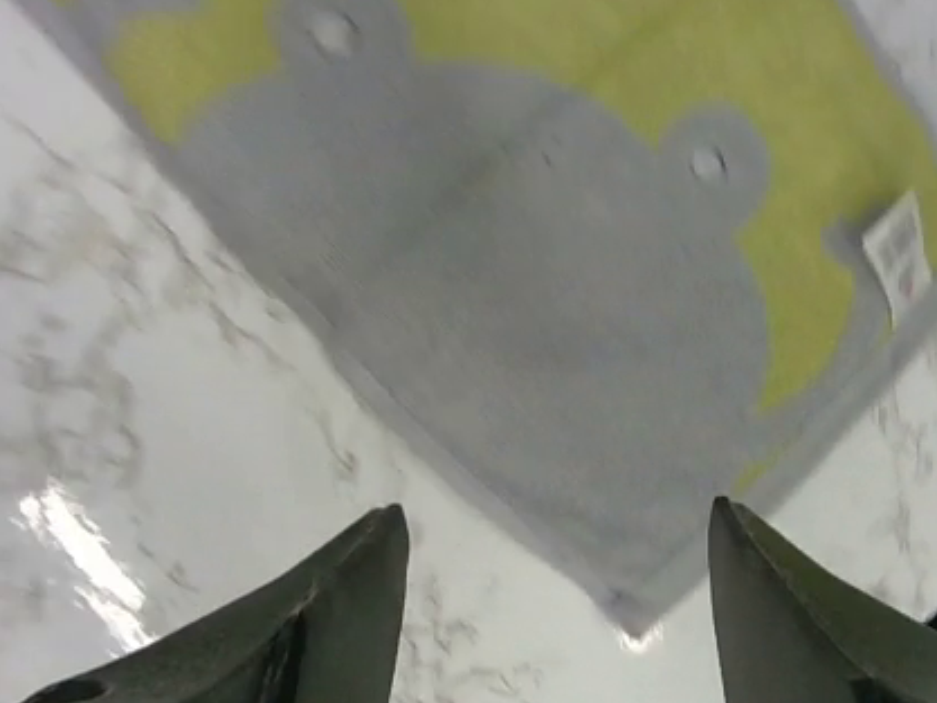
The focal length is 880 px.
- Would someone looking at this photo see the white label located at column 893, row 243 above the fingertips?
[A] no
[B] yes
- B
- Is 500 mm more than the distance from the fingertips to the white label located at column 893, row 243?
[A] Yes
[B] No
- A
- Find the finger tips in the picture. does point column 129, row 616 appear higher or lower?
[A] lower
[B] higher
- A
